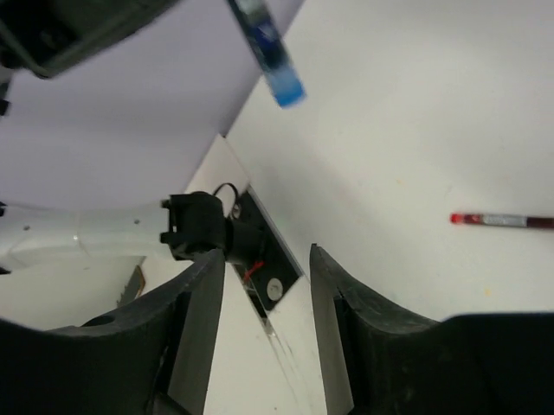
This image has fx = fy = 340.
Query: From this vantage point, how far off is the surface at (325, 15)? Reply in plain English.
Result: I'd say 519 mm.
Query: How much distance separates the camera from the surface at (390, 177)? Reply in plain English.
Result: Maybe 371 mm.
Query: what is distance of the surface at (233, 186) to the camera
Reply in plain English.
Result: It's 613 mm away.
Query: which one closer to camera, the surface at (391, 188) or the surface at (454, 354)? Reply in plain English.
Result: The surface at (454, 354) is closer to the camera.
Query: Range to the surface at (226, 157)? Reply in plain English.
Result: Roughly 656 mm.
